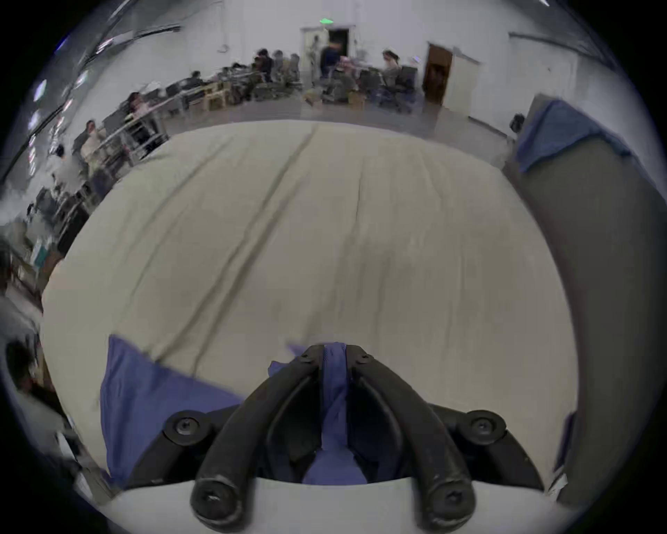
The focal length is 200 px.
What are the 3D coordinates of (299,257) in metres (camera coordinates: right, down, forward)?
(-0.060, -0.018, 0.348)

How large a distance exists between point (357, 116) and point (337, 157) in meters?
2.807

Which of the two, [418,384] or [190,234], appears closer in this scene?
[418,384]

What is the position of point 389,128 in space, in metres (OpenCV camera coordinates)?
(0.796, -1.961, 2.269)

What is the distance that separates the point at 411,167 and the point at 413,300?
1.527 ft

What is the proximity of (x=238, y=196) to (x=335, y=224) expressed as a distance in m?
0.260

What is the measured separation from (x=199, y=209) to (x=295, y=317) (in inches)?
14.96

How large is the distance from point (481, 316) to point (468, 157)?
84.2cm

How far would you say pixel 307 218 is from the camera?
1.316ft

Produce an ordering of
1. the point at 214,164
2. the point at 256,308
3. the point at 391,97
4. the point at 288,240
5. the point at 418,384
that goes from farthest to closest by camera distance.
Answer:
the point at 391,97
the point at 214,164
the point at 288,240
the point at 256,308
the point at 418,384

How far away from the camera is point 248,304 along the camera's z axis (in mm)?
296

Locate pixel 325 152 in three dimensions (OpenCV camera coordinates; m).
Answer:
(-0.027, -0.375, 0.577)

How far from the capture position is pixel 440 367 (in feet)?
0.833

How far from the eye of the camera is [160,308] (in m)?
0.275

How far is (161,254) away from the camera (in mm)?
338

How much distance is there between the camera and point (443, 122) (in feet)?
10.103

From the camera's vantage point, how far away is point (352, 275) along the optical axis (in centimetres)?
33.3

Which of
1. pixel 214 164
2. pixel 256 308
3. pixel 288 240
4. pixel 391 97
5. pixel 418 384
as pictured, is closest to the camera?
pixel 418 384

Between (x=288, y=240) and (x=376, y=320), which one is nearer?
(x=376, y=320)

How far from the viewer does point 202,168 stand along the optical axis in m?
0.533

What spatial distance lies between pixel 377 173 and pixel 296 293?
1.357ft

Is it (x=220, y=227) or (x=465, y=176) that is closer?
(x=220, y=227)

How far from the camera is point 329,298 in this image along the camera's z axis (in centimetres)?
31.1
